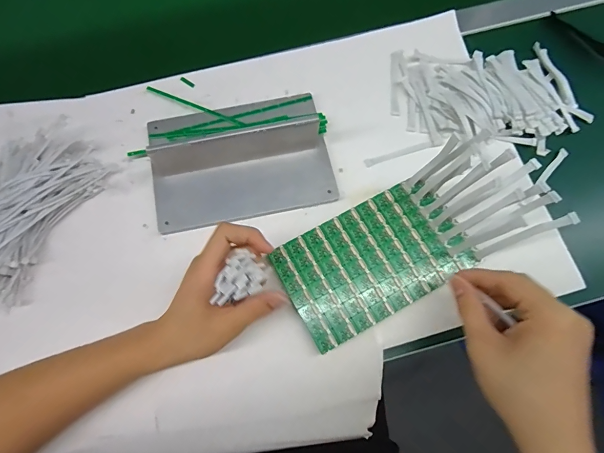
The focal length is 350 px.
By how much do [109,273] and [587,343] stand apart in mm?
410

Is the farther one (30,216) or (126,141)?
(126,141)

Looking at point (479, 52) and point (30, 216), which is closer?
point (30, 216)

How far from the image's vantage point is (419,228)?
1.238ft

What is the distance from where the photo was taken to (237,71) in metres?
0.428

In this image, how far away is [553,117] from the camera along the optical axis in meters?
0.437

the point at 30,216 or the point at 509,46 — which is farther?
the point at 509,46

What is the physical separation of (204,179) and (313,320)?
0.190 metres

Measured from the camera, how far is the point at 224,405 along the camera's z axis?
337mm

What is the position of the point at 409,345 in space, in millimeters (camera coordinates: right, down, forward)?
(108, 121, 366)

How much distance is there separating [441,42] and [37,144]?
1.656 ft

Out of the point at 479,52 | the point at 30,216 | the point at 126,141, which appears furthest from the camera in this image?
the point at 479,52

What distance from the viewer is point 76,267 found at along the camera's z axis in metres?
0.348

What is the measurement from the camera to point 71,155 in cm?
37.2

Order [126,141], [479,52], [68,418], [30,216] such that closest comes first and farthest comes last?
[68,418] → [30,216] → [126,141] → [479,52]

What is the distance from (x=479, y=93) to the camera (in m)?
0.437

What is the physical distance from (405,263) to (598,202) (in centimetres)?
32.0

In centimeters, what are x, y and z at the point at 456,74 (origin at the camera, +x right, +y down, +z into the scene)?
(18.8, -18.8, 45.0)

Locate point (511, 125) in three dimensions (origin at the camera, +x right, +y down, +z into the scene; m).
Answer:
(0.242, -0.118, 0.432)

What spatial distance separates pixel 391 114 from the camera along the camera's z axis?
43.8cm

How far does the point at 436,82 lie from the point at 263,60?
21.6 cm

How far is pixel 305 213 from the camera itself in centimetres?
39.1

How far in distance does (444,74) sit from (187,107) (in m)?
0.320
